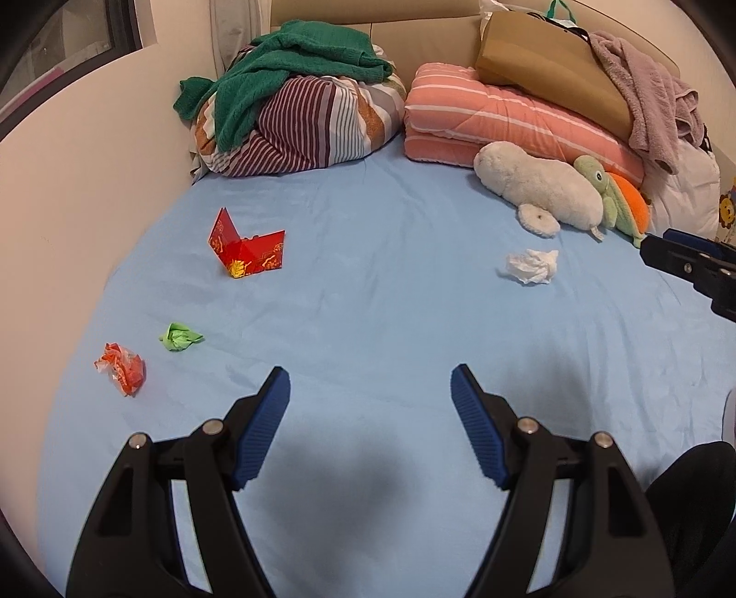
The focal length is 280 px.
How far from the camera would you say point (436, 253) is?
1.332 feet

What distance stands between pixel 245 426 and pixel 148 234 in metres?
0.720

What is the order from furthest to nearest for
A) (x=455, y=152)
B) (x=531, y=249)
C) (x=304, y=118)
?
(x=455, y=152)
(x=304, y=118)
(x=531, y=249)

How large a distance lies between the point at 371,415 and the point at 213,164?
0.714 metres

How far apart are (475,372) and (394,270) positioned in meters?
0.178

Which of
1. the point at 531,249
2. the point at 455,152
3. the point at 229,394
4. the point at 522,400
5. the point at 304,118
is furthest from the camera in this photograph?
the point at 455,152

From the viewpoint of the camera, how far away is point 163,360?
32.3 cm

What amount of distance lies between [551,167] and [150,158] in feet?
3.043

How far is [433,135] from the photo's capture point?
0.523m

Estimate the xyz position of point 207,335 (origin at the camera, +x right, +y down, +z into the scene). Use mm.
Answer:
(-226, 52, 346)

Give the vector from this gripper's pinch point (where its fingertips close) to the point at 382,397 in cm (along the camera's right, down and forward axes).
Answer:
(1.4, 7.0, 15.5)

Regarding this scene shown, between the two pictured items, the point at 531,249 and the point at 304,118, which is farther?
the point at 304,118

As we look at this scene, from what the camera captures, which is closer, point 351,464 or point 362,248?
point 351,464

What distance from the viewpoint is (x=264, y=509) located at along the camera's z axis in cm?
21.2

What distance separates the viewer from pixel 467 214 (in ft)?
1.512

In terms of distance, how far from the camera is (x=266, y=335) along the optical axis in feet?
1.121

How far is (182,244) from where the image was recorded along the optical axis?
0.485 metres

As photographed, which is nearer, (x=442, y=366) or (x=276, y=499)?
(x=276, y=499)

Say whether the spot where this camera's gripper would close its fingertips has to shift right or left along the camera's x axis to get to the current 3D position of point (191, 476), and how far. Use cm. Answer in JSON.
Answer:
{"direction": "left", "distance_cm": 4.6}

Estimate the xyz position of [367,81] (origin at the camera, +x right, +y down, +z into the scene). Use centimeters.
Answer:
(-0.4, -53.3, 54.2)

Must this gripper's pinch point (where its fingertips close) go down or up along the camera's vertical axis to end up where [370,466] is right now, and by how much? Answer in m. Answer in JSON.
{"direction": "down", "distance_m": 0.130}

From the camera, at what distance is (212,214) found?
0.537 metres

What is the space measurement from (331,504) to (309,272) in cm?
30.5

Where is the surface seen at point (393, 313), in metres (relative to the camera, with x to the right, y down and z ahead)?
(0.029, 0.019, 0.349)

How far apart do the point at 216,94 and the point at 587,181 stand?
81.5cm

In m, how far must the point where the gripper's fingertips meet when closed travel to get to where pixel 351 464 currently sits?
0.173

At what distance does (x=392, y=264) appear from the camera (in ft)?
1.310
